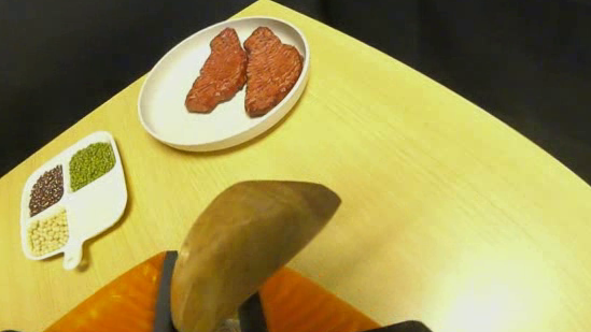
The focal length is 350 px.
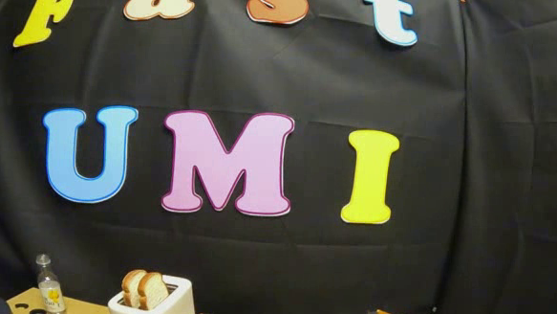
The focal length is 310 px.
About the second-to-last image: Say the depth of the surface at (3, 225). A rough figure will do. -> Measured from the camera, the surface at (3, 225) is 33 cm away.
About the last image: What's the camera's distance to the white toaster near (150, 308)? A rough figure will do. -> The camera depth at the white toaster near (150, 308) is 48 cm.
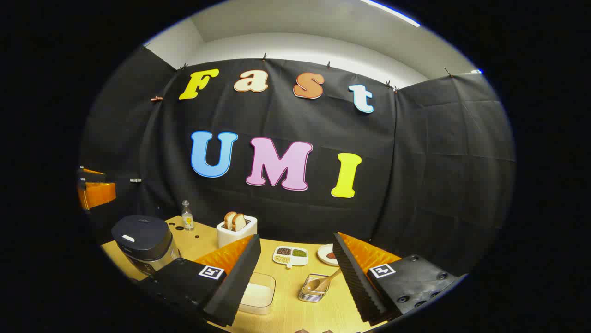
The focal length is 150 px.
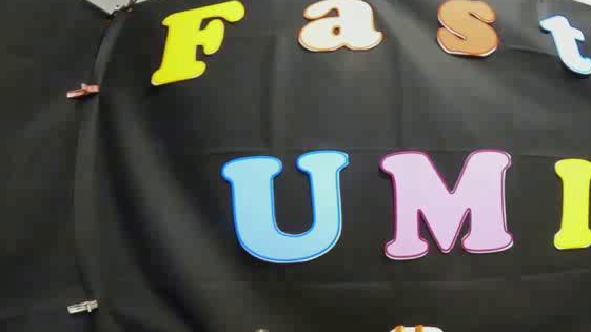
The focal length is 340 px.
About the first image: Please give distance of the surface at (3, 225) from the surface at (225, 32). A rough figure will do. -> The real-world distance between the surface at (3, 225) and the surface at (225, 32) is approximately 42 cm.
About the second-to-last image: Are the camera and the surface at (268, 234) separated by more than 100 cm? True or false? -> False.
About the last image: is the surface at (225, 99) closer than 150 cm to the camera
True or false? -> True.
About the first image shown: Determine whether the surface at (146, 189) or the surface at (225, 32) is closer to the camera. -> The nearer to the camera, of the surface at (146, 189) and the surface at (225, 32), is the surface at (146, 189).
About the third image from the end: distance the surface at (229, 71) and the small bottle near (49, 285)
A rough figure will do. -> Straight-line distance, the surface at (229, 71) to the small bottle near (49, 285): 83 cm.
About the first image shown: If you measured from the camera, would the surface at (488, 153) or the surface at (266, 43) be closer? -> Between the surface at (488, 153) and the surface at (266, 43), the one closer to the camera is the surface at (488, 153).
